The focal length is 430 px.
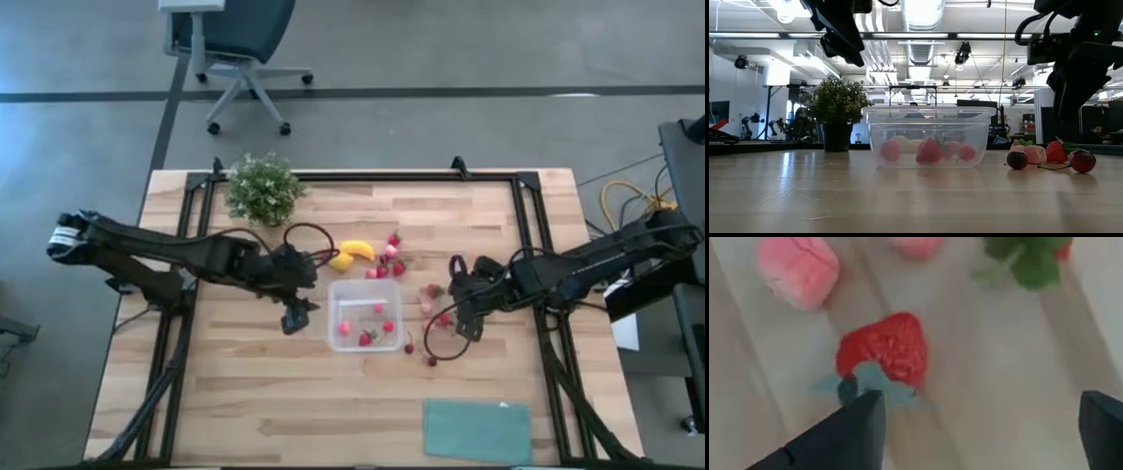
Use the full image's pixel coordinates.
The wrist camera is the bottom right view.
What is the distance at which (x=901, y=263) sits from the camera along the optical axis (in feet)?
0.571

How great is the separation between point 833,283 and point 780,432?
0.204ft

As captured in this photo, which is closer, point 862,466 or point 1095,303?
point 862,466

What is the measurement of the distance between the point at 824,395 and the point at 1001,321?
7.7 cm

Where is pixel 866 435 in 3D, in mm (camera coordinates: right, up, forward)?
(-10, -16, 88)

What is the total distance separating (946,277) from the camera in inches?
6.83

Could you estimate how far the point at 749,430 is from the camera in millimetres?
177

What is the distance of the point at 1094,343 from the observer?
6.76 inches

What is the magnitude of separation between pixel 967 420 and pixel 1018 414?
0.021m

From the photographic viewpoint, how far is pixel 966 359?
0.570 feet

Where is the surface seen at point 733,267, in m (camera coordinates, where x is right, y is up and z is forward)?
(-0.072, 0.034, 0.177)

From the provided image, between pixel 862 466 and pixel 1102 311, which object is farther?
pixel 1102 311

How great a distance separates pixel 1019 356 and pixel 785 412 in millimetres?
96

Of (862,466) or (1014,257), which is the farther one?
(1014,257)

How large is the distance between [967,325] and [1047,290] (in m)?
0.036

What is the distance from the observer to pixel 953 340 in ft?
0.571

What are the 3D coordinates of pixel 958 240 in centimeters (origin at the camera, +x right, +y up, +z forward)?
(1.7, 4.6, 17.3)

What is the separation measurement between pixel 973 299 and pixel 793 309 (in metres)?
0.072

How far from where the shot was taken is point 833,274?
0.162 meters

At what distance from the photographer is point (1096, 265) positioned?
171 millimetres

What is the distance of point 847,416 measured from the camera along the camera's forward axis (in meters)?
0.090
